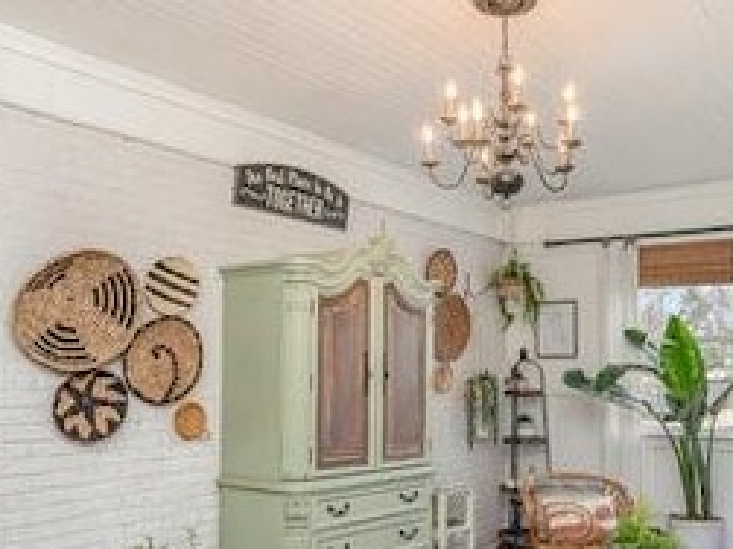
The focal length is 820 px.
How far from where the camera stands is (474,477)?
6.15 m

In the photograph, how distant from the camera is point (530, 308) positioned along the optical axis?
21.2ft

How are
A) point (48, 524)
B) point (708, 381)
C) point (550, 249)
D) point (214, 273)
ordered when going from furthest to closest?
point (550, 249)
point (708, 381)
point (214, 273)
point (48, 524)

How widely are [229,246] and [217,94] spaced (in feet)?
2.56

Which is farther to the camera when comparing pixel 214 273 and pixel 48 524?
pixel 214 273

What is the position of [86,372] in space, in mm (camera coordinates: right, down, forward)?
(-1231, 461, 3847)

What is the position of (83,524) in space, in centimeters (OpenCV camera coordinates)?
(-125, 114, 378)

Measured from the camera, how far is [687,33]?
3.42m

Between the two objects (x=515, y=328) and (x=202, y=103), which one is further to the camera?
(x=515, y=328)

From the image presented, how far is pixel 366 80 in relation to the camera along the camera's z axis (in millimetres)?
4161

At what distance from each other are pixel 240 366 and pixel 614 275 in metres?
3.08

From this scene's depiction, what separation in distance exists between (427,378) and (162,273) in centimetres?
166

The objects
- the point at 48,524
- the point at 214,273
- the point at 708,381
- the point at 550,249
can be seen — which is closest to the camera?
the point at 48,524

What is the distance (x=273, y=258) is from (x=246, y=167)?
505mm

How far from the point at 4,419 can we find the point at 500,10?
2619 millimetres

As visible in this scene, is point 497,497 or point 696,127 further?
point 497,497

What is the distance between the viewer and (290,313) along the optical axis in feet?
13.7

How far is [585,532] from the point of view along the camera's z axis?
4604 mm

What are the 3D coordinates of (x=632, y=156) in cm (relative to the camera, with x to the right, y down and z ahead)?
(172, -74, 519)

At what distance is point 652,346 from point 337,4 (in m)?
3.60

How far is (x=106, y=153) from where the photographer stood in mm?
4120

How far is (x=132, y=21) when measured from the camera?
12.0 feet

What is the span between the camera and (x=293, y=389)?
413cm
